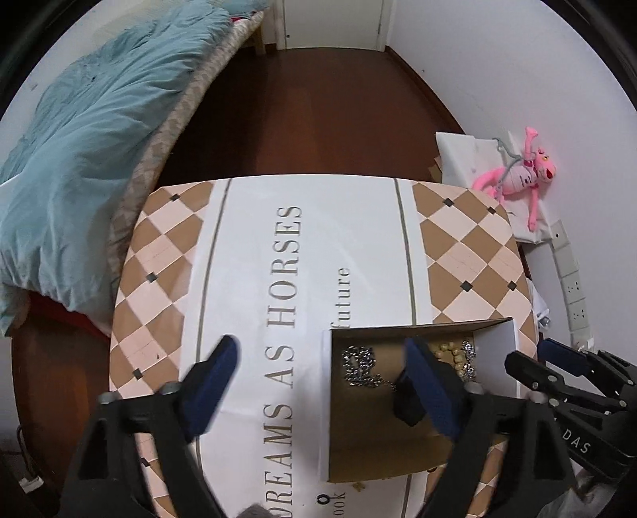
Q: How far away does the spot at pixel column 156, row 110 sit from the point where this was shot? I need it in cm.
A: roughly 32.1 centimetres
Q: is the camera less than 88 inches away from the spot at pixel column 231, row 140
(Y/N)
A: Y
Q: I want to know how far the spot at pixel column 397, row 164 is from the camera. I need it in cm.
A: roughly 92.6 centimetres
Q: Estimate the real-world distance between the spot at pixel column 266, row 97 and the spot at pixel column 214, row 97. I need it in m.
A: roughly 0.357 metres
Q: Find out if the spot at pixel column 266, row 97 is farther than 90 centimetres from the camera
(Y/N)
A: Y
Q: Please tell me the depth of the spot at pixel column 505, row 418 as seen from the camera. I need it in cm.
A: roughly 5.5 centimetres
